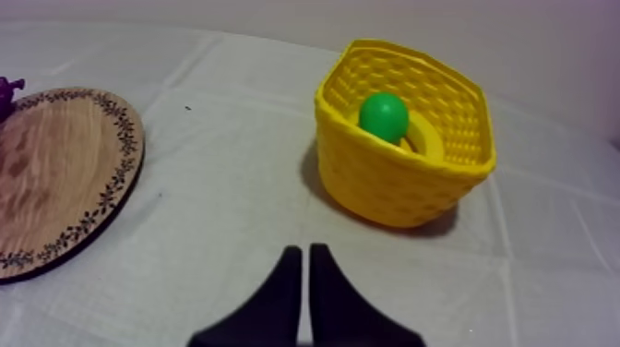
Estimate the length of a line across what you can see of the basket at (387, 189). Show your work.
Real size ≈ 16.2 cm
Edges: (316, 92), (478, 183)
Apparent size = √((478 - 316)² + (183 - 92)²) = 186 px
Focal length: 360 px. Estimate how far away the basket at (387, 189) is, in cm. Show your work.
Depth = focal length · real size / apparent size = 360 · 16.2 / 186 = 31.4 cm
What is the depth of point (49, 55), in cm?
47.4
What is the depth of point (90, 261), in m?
0.258
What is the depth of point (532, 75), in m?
0.599
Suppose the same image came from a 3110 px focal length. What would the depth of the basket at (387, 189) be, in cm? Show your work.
Depth = focal length · real size / apparent size = 3110 · 16.2 / 186 = 270.9 cm
